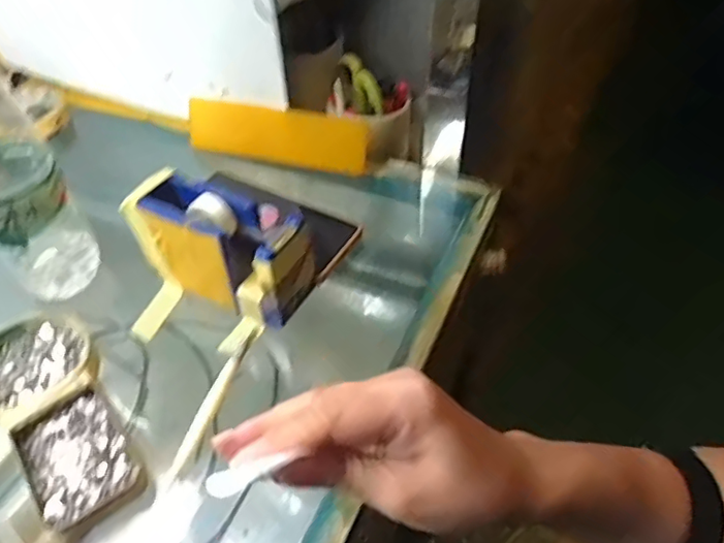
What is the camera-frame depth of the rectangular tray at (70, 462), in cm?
36.4
